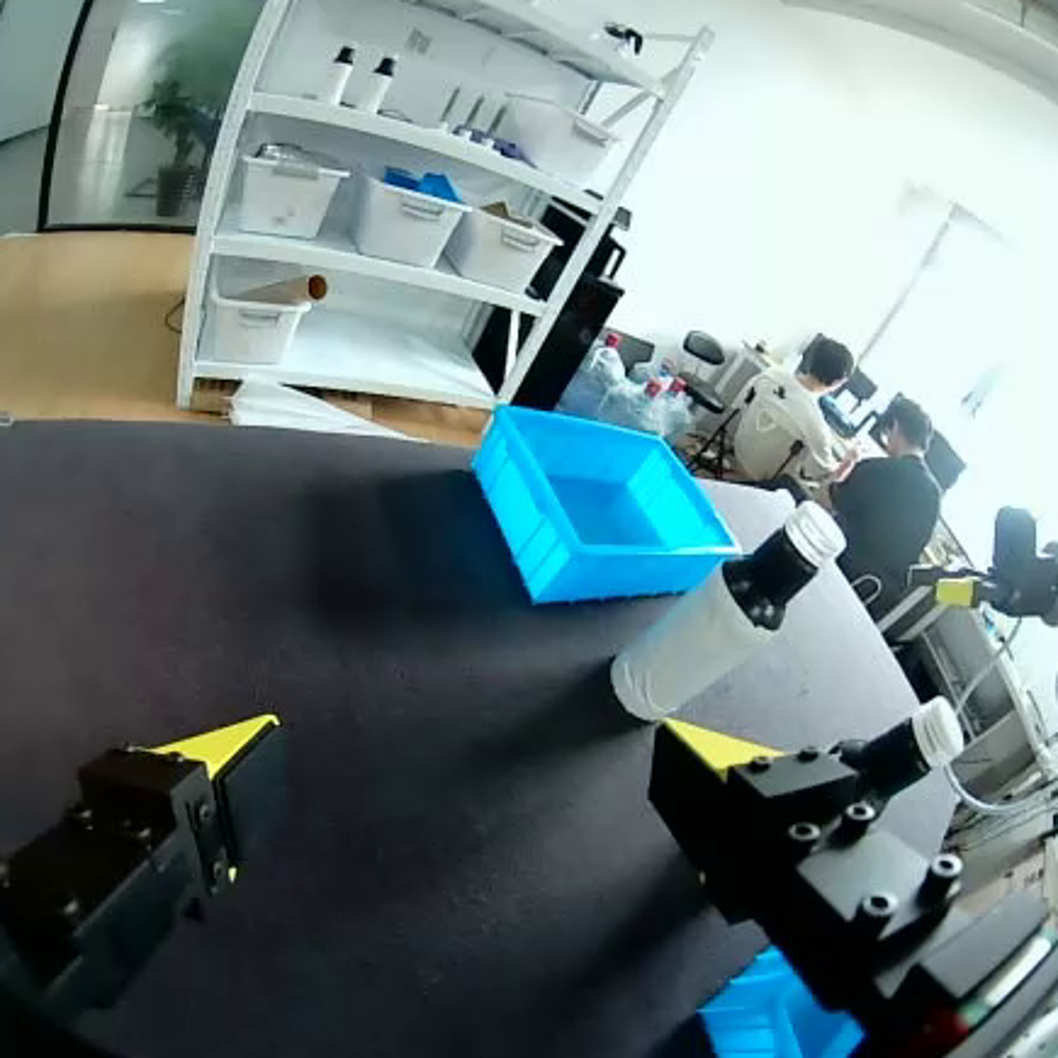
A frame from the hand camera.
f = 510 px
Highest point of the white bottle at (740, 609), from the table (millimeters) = 191
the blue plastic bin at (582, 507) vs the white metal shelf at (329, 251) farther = white metal shelf
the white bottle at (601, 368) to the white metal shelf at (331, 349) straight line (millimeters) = 1065
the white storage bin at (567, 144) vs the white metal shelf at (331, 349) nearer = white storage bin
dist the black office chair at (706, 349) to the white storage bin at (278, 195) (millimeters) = 1939
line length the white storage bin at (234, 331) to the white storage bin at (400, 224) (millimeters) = 568
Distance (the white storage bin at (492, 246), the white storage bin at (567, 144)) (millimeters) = 401
